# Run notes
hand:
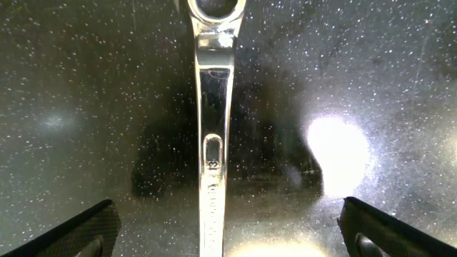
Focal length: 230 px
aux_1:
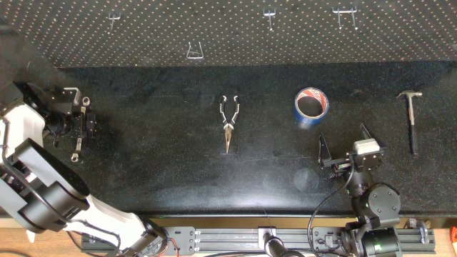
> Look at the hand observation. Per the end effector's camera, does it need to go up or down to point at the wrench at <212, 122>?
Up
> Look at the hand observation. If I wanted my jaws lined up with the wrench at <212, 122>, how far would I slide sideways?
Left by 6 mm
